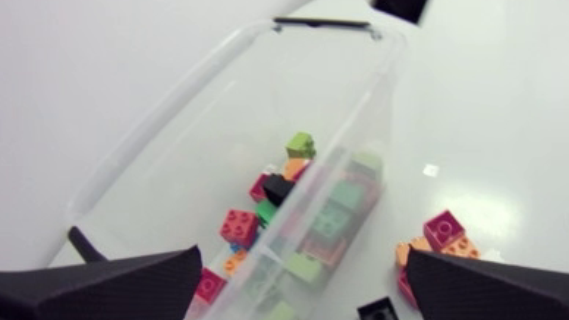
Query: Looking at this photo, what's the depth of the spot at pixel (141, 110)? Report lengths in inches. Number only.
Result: 22
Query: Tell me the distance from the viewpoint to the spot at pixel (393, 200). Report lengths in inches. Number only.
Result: 14
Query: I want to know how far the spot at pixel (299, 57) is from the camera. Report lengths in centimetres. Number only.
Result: 34
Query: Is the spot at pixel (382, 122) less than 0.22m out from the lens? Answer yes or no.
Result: No
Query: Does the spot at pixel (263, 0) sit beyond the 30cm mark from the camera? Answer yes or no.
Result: Yes
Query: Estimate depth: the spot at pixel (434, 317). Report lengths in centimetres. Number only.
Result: 8
